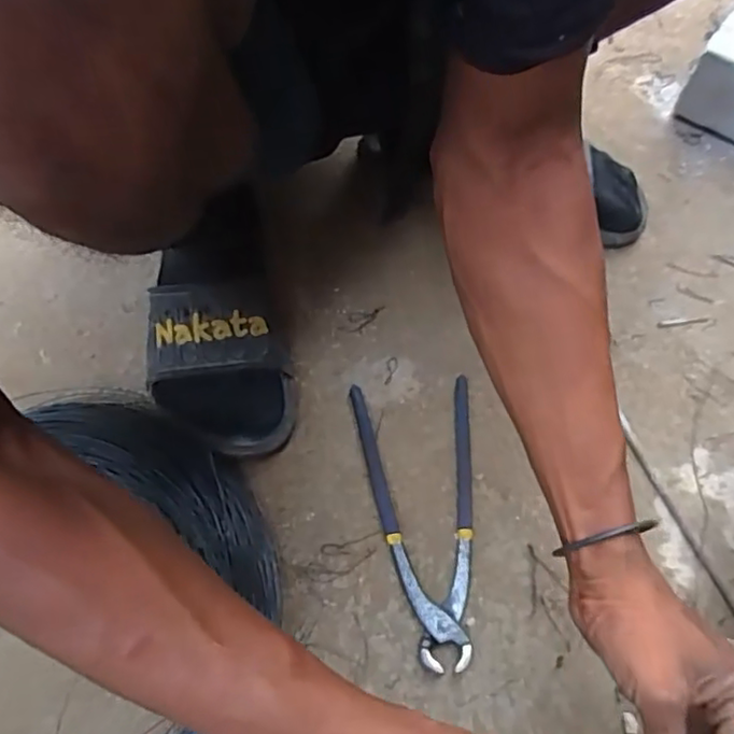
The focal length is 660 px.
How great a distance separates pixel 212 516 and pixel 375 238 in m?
0.299

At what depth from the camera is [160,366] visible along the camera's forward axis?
19.77 inches

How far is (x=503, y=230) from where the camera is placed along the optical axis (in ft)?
1.128

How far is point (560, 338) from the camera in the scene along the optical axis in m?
0.346

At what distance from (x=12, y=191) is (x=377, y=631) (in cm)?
36.9

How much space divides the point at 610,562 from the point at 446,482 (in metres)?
0.168

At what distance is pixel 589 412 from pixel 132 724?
35.5 centimetres

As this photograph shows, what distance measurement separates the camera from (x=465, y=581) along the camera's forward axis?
46.2cm

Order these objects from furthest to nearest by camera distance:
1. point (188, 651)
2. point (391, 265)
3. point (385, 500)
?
1. point (391, 265)
2. point (385, 500)
3. point (188, 651)

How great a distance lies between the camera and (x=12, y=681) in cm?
43.1

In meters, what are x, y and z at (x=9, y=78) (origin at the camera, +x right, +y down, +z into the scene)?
(-0.087, -0.070, 0.161)

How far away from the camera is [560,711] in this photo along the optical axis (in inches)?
17.00

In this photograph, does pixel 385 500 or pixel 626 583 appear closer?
pixel 626 583

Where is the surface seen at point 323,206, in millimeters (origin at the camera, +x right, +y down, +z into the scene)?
(-41, -152, 624)

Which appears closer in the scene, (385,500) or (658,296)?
(385,500)

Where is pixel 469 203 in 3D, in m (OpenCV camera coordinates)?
(0.054, -0.085, 0.347)

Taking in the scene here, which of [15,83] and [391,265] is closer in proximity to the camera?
[15,83]

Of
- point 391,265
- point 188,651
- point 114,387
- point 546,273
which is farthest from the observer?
point 391,265

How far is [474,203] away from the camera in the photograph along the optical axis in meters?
0.346

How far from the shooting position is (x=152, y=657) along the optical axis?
0.910ft

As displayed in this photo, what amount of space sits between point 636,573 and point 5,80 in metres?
0.342

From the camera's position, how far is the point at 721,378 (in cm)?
54.0

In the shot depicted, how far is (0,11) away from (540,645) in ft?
1.475
